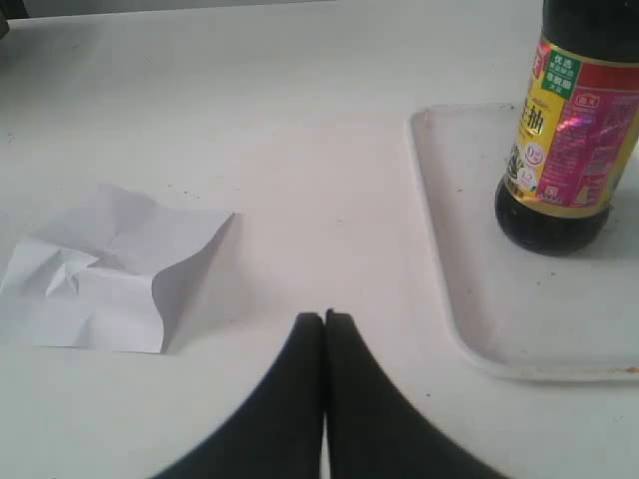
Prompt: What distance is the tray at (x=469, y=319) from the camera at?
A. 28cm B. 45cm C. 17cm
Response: A

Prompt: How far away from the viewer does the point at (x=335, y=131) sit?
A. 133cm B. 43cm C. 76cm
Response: B

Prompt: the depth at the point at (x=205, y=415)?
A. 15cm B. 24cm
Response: B

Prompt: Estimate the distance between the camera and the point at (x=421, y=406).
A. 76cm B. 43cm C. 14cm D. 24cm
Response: D

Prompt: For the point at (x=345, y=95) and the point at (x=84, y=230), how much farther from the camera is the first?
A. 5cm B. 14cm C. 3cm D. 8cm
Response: B

